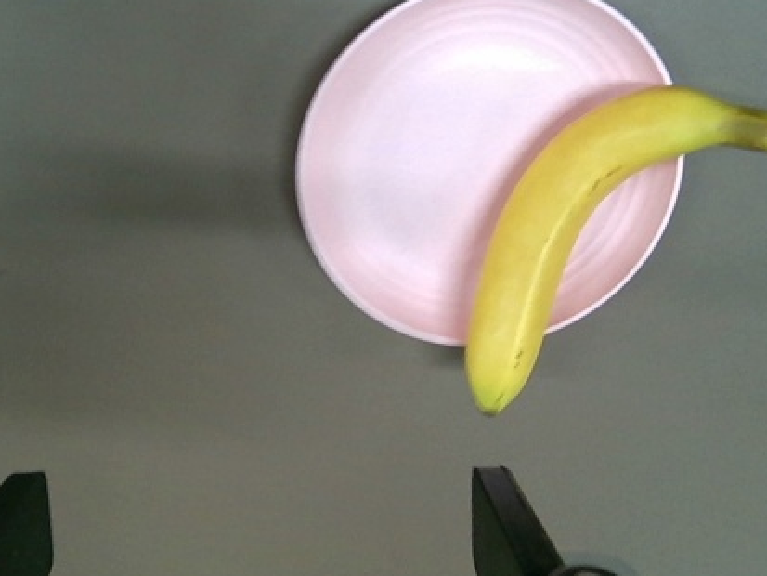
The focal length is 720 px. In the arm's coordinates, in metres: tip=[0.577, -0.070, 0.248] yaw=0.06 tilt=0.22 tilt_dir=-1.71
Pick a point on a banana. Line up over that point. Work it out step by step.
Banana: at (563, 227)
Spot straight below the gripper: (301, 195)
Offset right in the picture: about 0.128 m
Offset up in the picture: about -0.008 m
Picture right, in the arm's axes = (cos(yaw), sin(yaw)) = (cos(0.06), sin(0.06)) = (0.998, 0.060)
Picture up, in the arm's axes = (-sin(yaw), cos(yaw)) = (-0.060, 0.998)
Move = offset right * picture right + offset up * picture up = 0.128 * (0.998, 0.060) + (-0.008) * (-0.060, 0.998) = (0.128, 0.000) m
Goal = tip + move = (0.577, -0.070) + (0.128, 0.000) = (0.705, -0.070) m
Distance to move = sqrt(0.128^2 + 0.000^2) = 0.128 m
Lined up before moving (within 0.02 m)? 0.128 >= 0.02, so no
